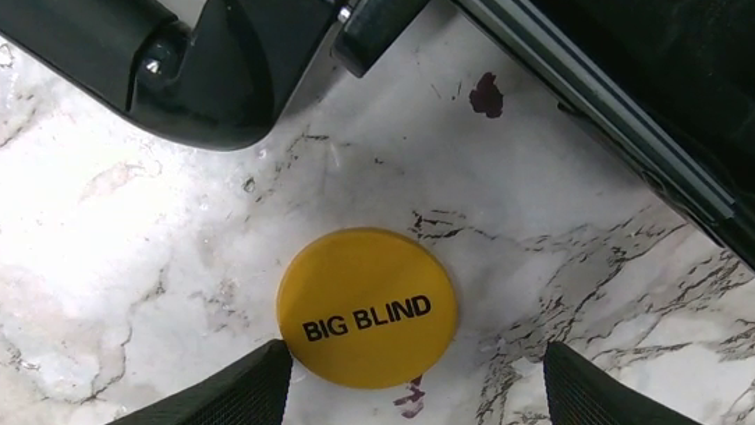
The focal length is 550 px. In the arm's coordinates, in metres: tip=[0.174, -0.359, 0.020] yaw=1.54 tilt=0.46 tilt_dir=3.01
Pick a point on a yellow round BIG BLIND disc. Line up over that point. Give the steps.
Yellow round BIG BLIND disc: pixel (367, 298)
Where the gripper would land: (415, 353)
Error right in the picture ≈ -0.013 m
Error up in the picture ≈ 0.017 m
Picture right, in the arm's axes = (cos(yaw), sin(yaw)) = (cos(1.54), sin(1.54)) = (0.031, 1.000)
Picture up, in the arm's axes = (-sin(yaw), cos(yaw)) = (-1.000, 0.031)
Move = error right × picture right + error up × picture up = -0.013 × (0.031, 1.000) + 0.017 × (-1.000, 0.031) = (-0.017, -0.012) m
Target = tip + move = (0.174, -0.359) + (-0.017, -0.012) = (0.157, -0.371) m
Length of the move = √((-0.017)² + (-0.012)²) = 0.021 m
Lined up already (within 0.02 m)? 0.021 ≥ 0.02, so no
